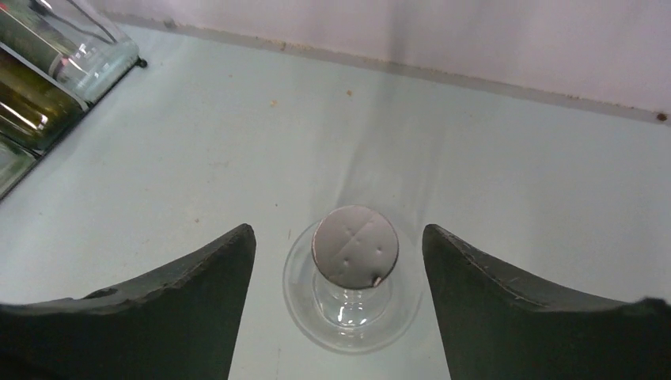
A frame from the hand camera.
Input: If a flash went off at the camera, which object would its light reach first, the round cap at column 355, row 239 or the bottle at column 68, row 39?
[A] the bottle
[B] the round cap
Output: B
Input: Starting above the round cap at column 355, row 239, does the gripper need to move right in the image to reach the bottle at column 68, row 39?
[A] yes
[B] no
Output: B
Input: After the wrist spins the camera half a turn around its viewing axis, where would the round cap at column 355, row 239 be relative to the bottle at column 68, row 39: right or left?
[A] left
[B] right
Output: A
